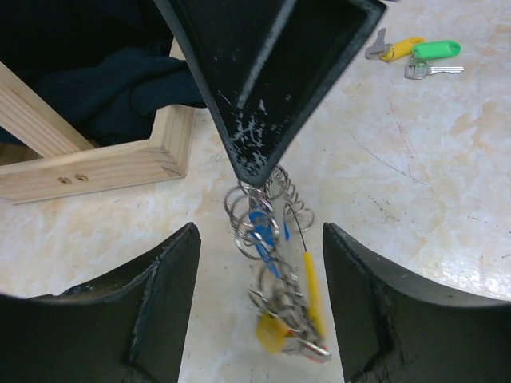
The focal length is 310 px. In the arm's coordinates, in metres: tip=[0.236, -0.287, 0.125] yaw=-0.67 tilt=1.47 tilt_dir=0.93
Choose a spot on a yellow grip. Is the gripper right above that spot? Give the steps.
Yellow grip: at (400, 49)
Where the gripper would land: (307, 293)
Gap right in the picture ≈ 0.123 m
Gap up in the picture ≈ 0.246 m
Picture right, in the arm's axes = (cos(yaw), sin(yaw)) = (cos(-0.67), sin(-0.67)) = (0.784, -0.621)
Picture up, in the arm's axes = (-sin(yaw), cos(yaw)) = (0.621, 0.784)
Move = gap right × picture right + gap up × picture up = 0.123 × (0.784, -0.621) + 0.246 × (0.621, 0.784) = (0.249, 0.116) m
Target = tip + move = (0.236, -0.287) + (0.249, 0.116) = (0.485, -0.171) m
Distance to move = √(0.249² + 0.116²) = 0.275 m
Lined up (within 0.02 m)? 0.275 ≥ 0.02, so no
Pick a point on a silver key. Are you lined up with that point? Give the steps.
Silver key: at (417, 69)
Where the gripper would land: (307, 293)
Gap right in the picture ≈ 0.132 m
Gap up in the picture ≈ 0.213 m
Picture right, in the arm's axes = (cos(yaw), sin(yaw)) = (cos(-0.67), sin(-0.67)) = (0.784, -0.621)
Picture up, in the arm's axes = (-sin(yaw), cos(yaw)) = (0.621, 0.784)
Move = gap right × picture right + gap up × picture up = 0.132 × (0.784, -0.621) + 0.213 × (0.621, 0.784) = (0.236, 0.085) m
Target = tip + move = (0.236, -0.287) + (0.236, 0.085) = (0.472, -0.202) m
Distance to move = √(0.236² + 0.085²) = 0.251 m
Lined up (within 0.02 m)? 0.251 ≥ 0.02, so no
